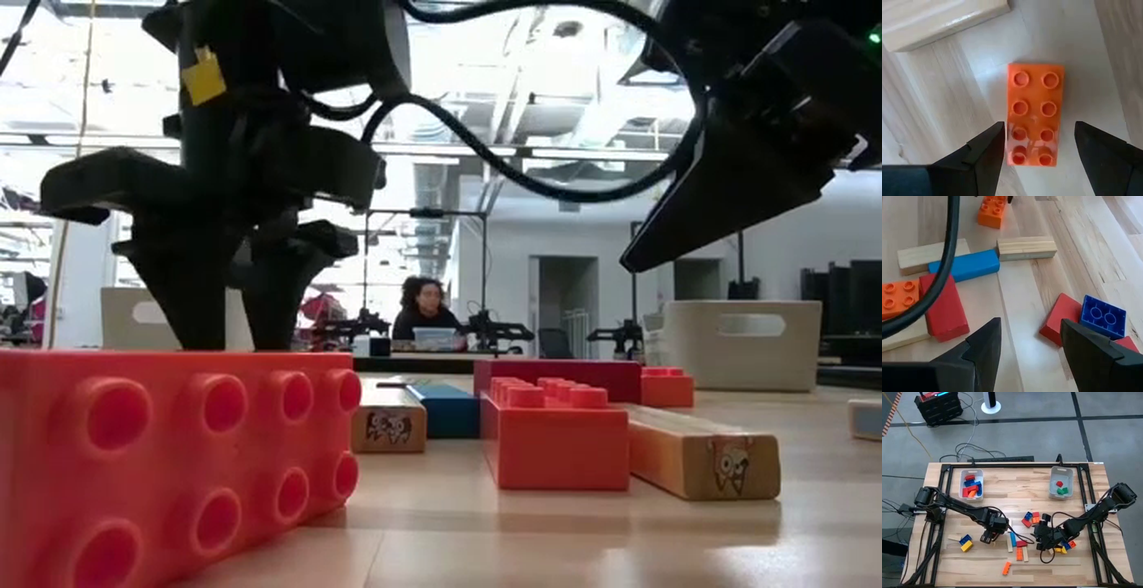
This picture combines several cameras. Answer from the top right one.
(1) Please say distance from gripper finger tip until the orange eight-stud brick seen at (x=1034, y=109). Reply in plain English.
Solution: Distance from the claw tips to the orange eight-stud brick seen at (x=1034, y=109) is estimated at 0.6 in.
